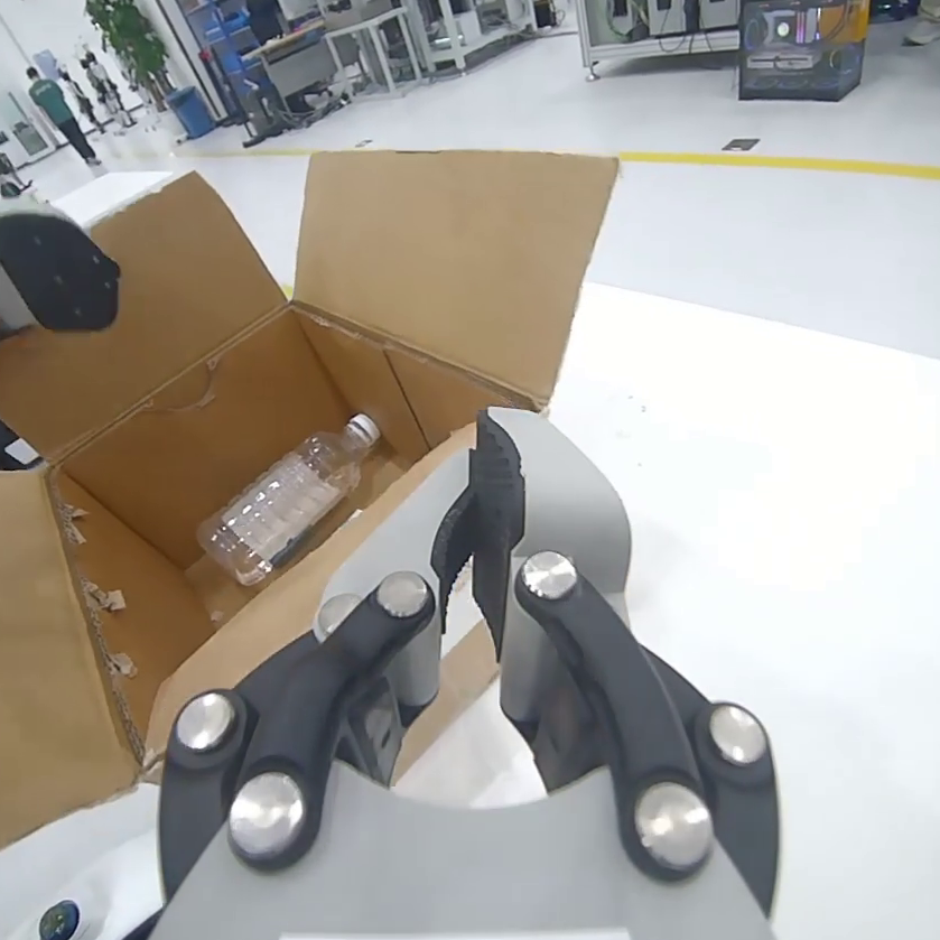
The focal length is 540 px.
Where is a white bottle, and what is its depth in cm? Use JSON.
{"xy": [261, 528], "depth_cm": 45.9}
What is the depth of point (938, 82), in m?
2.10
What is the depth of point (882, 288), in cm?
139.9
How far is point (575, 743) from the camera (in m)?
0.08
